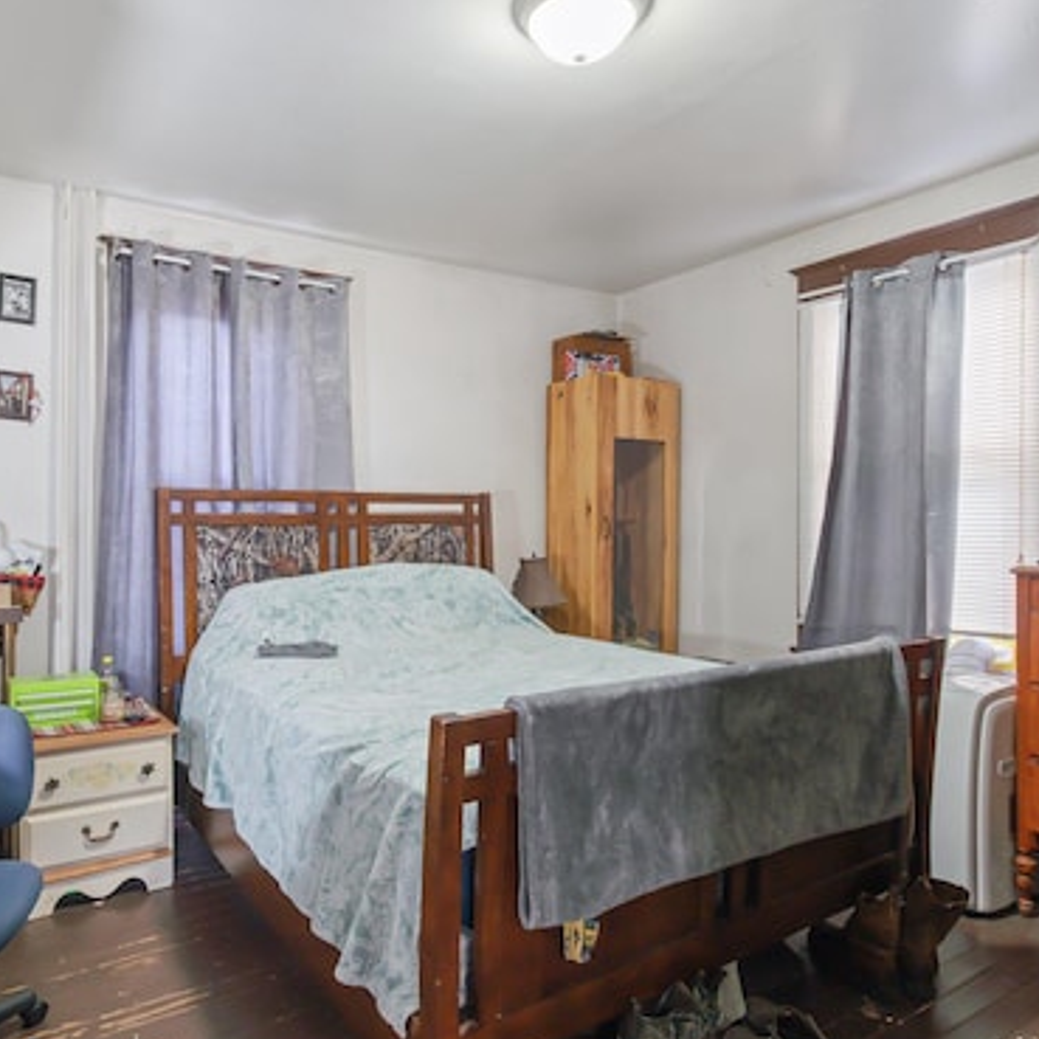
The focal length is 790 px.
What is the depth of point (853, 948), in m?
1.992
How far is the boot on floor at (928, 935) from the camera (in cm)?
198.1
